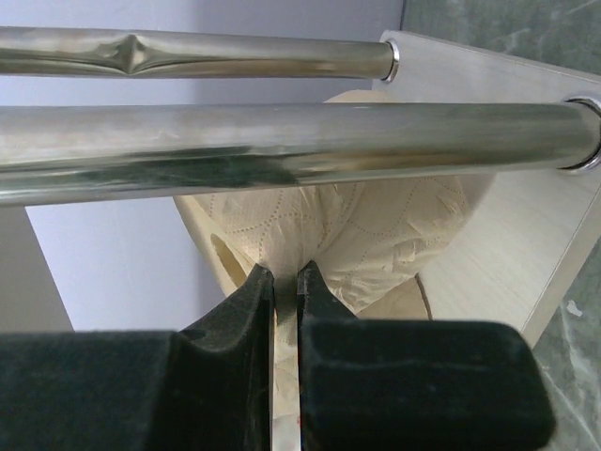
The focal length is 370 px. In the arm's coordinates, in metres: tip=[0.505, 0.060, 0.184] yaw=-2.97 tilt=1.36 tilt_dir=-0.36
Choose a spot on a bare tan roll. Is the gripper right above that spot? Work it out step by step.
Bare tan roll: pixel (376, 235)
Where the gripper would land: (519, 240)
Offset right in the image ≈ -0.009 m
Offset up in the image ≈ 0.006 m
Image right, in the arm's axes = (cos(yaw), sin(yaw)) = (cos(-2.97), sin(-2.97)) = (-0.985, -0.171)
Image up, in the arm's axes = (-sin(yaw), cos(yaw)) = (0.171, -0.985)
Move = offset right × image right + offset up × image up = -0.009 × (-0.985, -0.171) + 0.006 × (0.171, -0.985) = (0.010, -0.004) m
Goal = tip + move = (0.505, 0.060) + (0.010, -0.004) = (0.515, 0.056) m
Distance to move = √(0.010² + (-0.004)²) = 0.011 m
Lined up (within 0.02 m)? 0.011 < 0.02, so yes
